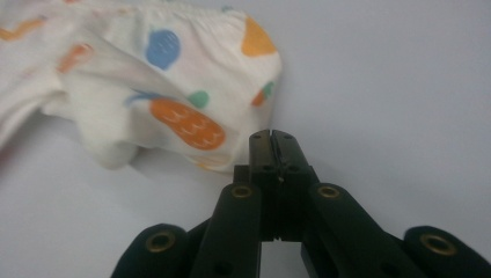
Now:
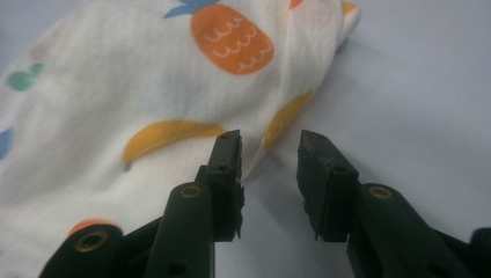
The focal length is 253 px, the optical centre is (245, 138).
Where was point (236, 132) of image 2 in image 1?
moved
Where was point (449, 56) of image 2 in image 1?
[292, 73]
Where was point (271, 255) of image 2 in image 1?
hidden
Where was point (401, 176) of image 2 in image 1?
hidden
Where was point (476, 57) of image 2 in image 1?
[309, 74]
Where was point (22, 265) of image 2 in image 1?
out of view
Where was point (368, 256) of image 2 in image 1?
on the gripper
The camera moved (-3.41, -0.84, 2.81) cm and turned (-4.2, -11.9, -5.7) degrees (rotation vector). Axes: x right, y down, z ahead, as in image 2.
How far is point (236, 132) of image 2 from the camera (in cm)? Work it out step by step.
Match in image 1: it moved, so can't triangulate
Depth by eye: about 10.0 cm
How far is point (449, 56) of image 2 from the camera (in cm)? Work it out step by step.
Match in image 1: (292, 73)
Lens distortion: small
With the camera's turn undone = (292, 73) rotated by (4.2, 11.9, 5.7) degrees = (359, 56)
Parallax in x = 359 - 449 = -90 px
Pixels from centre = 359 - 245 = 114 px
Depth = (focal length * move right - pixels from centre * move ahead) / parallax = (253 * (-3.41) - 114 * 2.81) / (-90) = (-862.73 - 320.34) / (-90) = -1183.07 / (-90) = 13.1 cm
